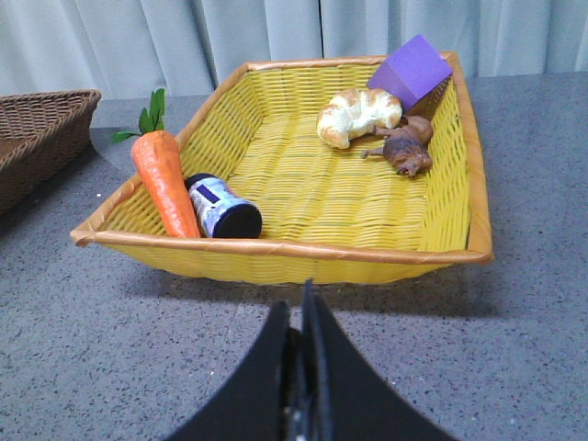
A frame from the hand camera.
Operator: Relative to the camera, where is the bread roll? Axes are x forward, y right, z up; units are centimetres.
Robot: [51.2, 7.3, 11.2]
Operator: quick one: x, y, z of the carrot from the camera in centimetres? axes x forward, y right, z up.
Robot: [39.1, -11.6, 5.2]
